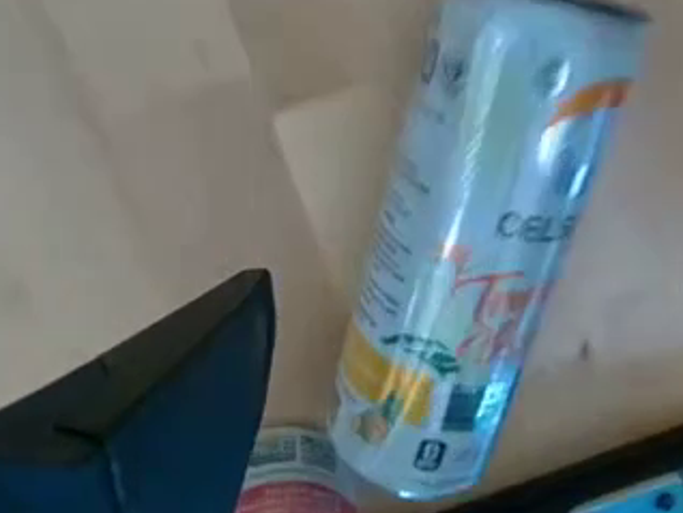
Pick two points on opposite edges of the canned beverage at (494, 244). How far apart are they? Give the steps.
Actual size: about 5.2 cm
Opposite edges: (385, 203), (557, 268)
Size in pixels = sqrt((557 - 385)^2 + (268 - 203)^2) = 184 px
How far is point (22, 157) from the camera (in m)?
0.199
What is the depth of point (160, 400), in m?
0.068
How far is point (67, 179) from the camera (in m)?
0.204
